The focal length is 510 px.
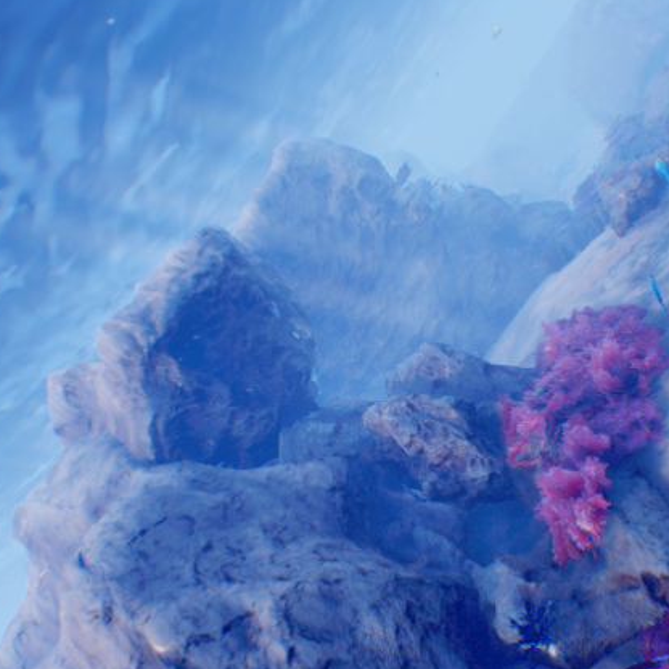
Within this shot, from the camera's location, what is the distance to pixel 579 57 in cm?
2611

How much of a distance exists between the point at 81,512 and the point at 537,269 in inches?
526

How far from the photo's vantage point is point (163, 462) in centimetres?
866

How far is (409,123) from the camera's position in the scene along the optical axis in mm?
60729

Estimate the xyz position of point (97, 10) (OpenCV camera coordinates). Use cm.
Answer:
(-441, -606, 1116)

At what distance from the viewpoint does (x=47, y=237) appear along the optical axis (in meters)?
14.8

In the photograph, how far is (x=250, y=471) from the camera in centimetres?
788

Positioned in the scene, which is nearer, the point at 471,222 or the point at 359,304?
the point at 359,304

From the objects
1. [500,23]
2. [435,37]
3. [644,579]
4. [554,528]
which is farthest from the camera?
[500,23]

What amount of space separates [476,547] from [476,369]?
346 cm

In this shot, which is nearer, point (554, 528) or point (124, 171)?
point (554, 528)

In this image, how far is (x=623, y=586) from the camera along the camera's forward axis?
461cm

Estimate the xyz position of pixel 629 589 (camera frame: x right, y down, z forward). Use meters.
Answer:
(2.91, 2.51, 4.53)

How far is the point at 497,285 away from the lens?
633 inches

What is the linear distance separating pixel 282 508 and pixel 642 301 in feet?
21.2

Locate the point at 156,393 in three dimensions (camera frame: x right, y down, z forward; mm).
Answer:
(-2911, 1036, 8897)

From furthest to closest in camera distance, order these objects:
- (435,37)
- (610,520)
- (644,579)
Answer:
(435,37) → (610,520) → (644,579)

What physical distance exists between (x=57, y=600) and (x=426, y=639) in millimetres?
6692

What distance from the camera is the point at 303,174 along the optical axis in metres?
15.7

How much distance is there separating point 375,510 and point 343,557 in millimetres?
2066

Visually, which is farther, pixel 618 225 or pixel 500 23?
pixel 500 23

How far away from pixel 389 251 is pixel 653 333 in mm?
10287

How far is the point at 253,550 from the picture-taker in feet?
20.3
